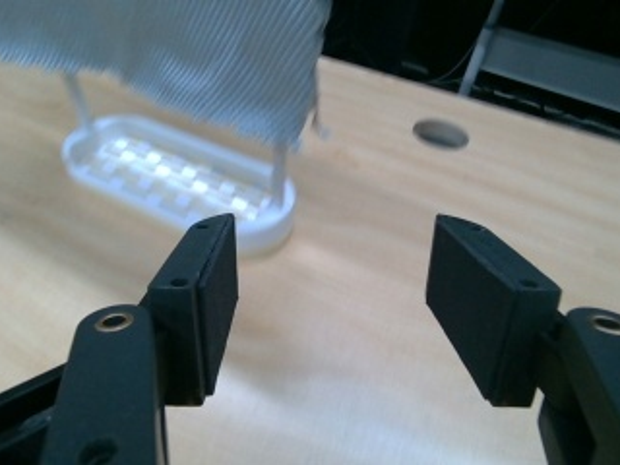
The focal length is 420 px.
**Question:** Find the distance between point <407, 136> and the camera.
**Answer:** About 36.9 centimeters.

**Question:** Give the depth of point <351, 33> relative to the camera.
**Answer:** It's roughly 192.4 centimeters from the lens.

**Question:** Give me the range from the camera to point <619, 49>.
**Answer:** It's 151.4 centimeters away.

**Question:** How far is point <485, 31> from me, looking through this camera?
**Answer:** Roughly 140.6 centimeters.

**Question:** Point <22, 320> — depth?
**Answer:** 20.9 centimeters or so.

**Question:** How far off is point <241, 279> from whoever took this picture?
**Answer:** Approximately 24.0 centimeters.

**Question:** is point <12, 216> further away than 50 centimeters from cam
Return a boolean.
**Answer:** False

